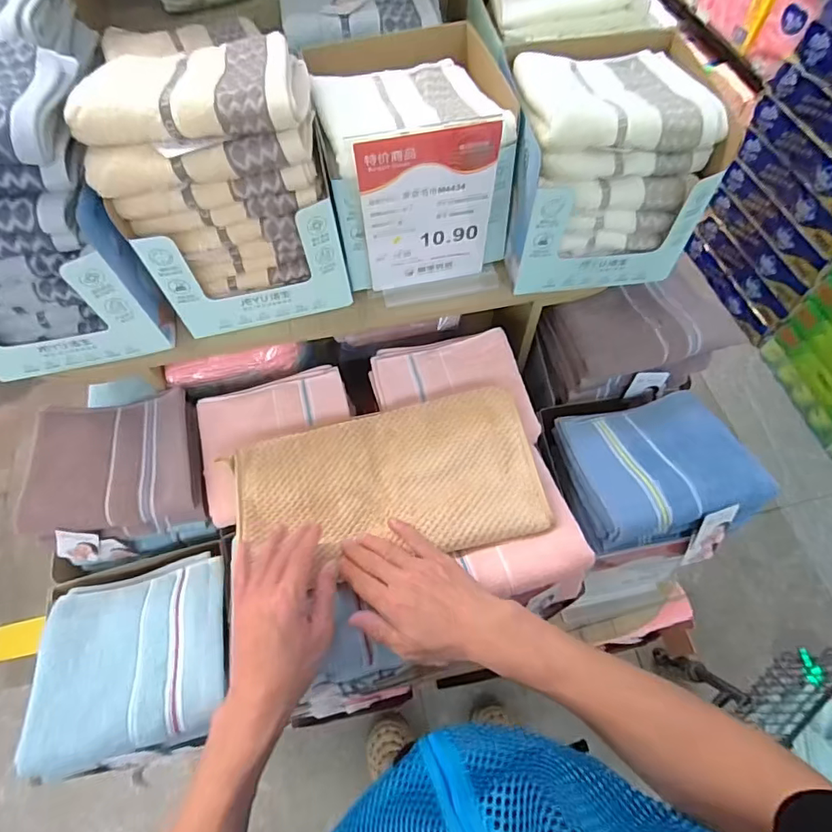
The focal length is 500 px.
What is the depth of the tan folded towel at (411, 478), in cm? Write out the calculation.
Opposite edges: (235, 524), (533, 454)
Real size ≈ 35.1 cm
Size in pixels = √((533 − 235)² + (524 − 454)²) = 306 px
Depth = focal length × real size ÷ size in pixels = 500 × 35.1 ÷ 306 = 57.4 cm
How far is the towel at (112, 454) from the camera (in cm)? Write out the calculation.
Opposite edges: (19, 501), (205, 501)
Real size ≈ 22.6 cm
Size in pixels = 205 − 19 = 186 px
Depth = focal length × real size ÷ size in pixels = 500 × 22.6 ÷ 186 = 60.8 cm
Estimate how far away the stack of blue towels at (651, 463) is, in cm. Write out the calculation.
Opposite edges: (572, 512), (766, 469)
Real size ≈ 23.9 cm
Size in pixels = √((766 − 572)² + (512 − 469)²) = 199 px
Depth = focal length × real size ÷ size in pixels = 500 × 23.9 ÷ 199 = 60.1 cm
